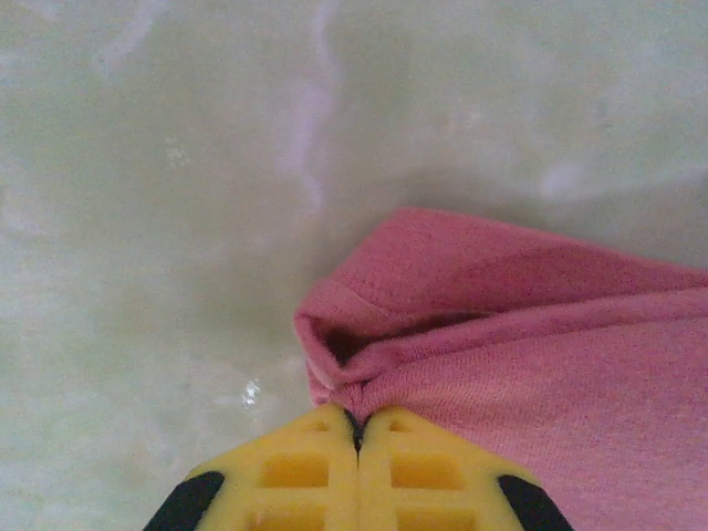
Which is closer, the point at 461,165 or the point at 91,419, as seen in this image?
the point at 461,165

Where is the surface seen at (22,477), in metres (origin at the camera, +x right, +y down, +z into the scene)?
(-0.093, 0.059, 0.120)

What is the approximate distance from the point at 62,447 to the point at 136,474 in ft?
0.068

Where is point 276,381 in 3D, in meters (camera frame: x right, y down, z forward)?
(-0.020, 0.030, 0.111)

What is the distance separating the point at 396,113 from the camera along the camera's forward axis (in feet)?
0.289

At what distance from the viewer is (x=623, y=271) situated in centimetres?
9.5

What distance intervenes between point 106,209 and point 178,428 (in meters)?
0.061

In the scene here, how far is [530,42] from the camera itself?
84mm

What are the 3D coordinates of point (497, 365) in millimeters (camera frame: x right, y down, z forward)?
(31, 21, 93)

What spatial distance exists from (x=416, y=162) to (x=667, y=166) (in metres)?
0.055

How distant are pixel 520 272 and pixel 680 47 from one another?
54 mm

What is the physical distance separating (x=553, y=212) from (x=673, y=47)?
38 millimetres

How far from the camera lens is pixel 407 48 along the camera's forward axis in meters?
0.084

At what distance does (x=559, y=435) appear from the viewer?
0.335 feet

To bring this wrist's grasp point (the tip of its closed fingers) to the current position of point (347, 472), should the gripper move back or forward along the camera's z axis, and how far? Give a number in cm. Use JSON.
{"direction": "back", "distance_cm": 3.1}

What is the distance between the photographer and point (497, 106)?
88 mm

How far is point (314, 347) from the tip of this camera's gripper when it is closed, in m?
0.015

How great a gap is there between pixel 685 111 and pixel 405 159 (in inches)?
2.33

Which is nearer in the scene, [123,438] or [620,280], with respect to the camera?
[620,280]

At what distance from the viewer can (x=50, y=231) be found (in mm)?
95

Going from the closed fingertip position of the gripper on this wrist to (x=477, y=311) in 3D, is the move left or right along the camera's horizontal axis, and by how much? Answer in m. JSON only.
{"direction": "right", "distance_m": 0.026}

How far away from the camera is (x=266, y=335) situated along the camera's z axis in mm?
106

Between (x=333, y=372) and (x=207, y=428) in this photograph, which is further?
(x=207, y=428)

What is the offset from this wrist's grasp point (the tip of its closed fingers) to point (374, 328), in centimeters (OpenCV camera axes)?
(0.3, -1.6, 0.1)

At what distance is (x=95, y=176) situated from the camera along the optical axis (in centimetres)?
9.0
